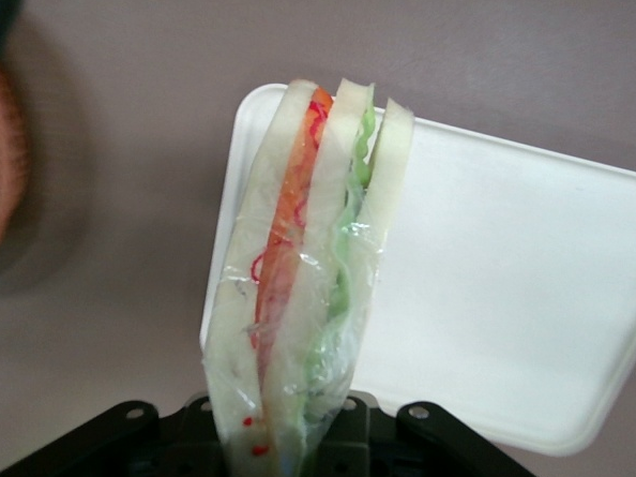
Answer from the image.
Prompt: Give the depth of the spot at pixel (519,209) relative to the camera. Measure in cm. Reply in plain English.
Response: From where the picture was taken, the spot at pixel (519,209) is about 33.9 cm away.

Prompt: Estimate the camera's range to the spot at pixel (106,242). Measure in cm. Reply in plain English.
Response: The distance between the lens and the spot at pixel (106,242) is 38.9 cm.

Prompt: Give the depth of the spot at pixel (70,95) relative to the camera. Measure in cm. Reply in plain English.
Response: The spot at pixel (70,95) has a depth from the camera of 35.4 cm.

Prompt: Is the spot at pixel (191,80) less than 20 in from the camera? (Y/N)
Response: Y

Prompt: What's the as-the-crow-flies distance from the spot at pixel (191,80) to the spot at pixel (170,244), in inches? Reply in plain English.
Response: The vector from the spot at pixel (191,80) to the spot at pixel (170,244) has a length of 5.7 in.

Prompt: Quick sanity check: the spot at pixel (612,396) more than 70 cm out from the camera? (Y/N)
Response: N

